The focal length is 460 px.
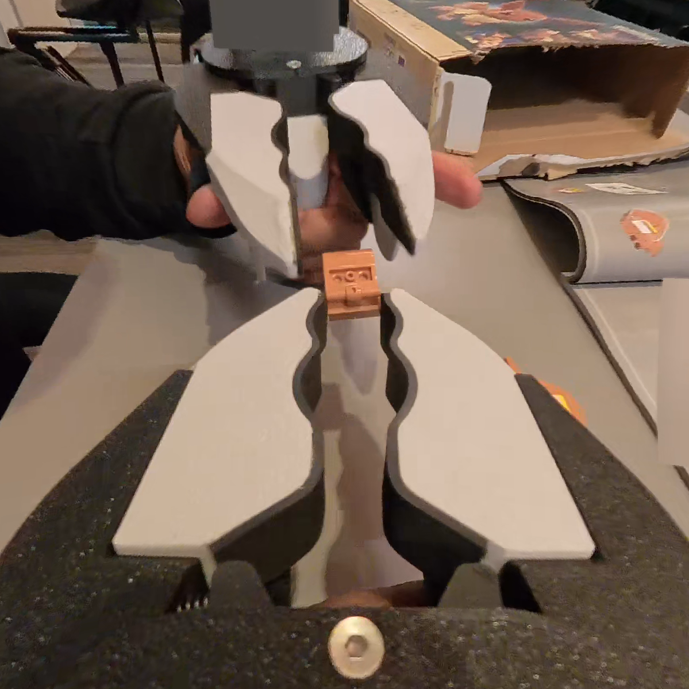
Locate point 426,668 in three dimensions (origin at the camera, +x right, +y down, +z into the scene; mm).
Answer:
(9, 33, 49)

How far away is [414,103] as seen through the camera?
1.382 feet

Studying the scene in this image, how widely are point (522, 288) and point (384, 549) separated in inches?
7.21

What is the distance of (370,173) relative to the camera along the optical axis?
6.39 inches

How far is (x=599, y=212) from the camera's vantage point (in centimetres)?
26.9

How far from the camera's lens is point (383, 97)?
18.2cm

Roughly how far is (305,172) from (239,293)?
3.60 inches

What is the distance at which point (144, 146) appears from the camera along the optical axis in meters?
0.284

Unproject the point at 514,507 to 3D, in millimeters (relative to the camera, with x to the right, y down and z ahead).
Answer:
(26, 24, 70)

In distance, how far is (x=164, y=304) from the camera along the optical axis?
0.901 ft

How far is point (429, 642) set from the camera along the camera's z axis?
51 mm

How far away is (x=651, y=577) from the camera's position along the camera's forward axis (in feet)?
0.199

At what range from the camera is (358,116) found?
17.1 centimetres

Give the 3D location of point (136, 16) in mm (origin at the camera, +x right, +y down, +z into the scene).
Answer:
(-218, -350, 479)
